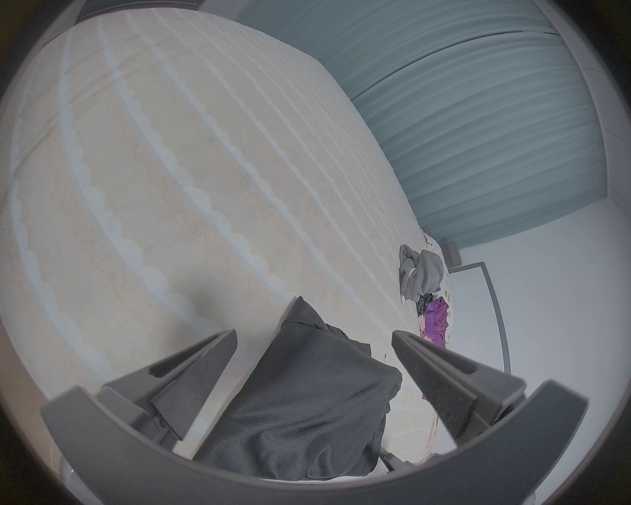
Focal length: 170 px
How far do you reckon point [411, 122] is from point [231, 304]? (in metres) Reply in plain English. My estimate is 1.596 m.
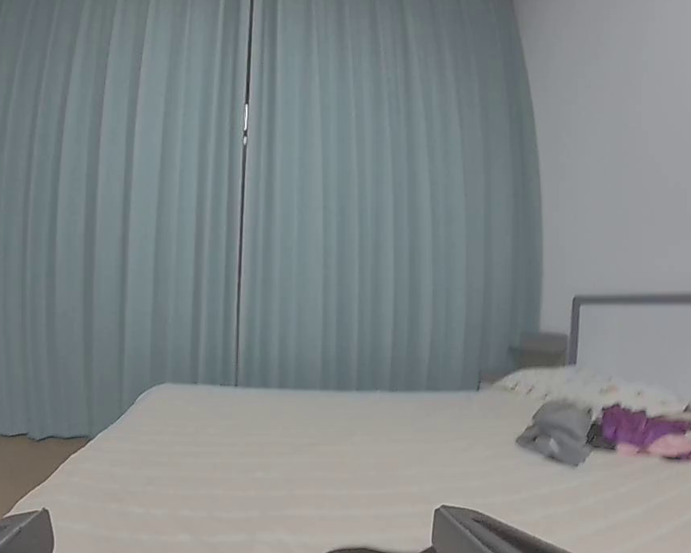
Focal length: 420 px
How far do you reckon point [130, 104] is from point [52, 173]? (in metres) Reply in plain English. My estimate is 0.530 m.
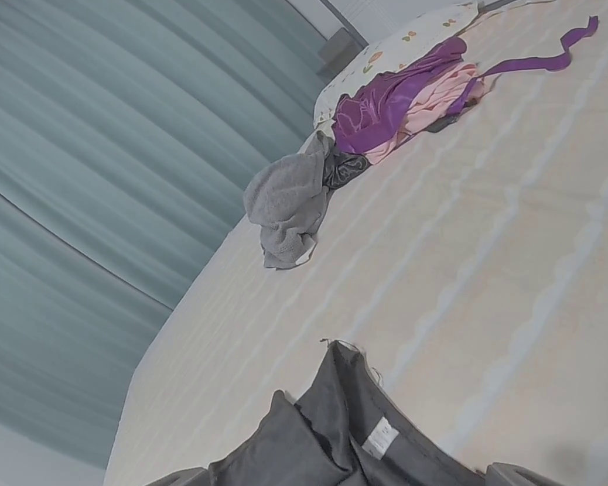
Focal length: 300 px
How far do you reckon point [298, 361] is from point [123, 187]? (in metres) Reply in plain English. My estimate is 1.584 m.
